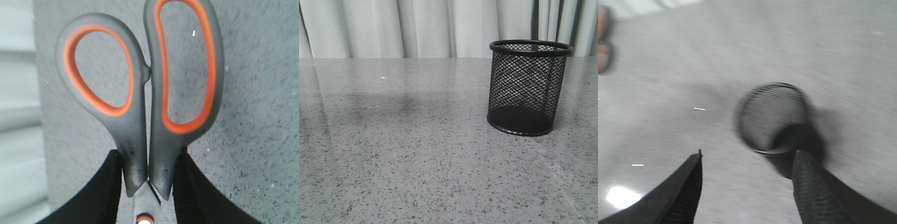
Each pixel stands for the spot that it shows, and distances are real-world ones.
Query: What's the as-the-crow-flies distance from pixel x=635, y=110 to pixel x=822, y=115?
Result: roughly 43.5 centimetres
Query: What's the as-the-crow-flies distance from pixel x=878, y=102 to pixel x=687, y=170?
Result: roughly 29.0 centimetres
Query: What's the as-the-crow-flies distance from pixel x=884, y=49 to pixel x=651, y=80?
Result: roughly 51.7 centimetres
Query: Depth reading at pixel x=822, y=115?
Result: roughly 33.0 centimetres
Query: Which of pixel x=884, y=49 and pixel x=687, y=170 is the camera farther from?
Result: pixel x=884, y=49
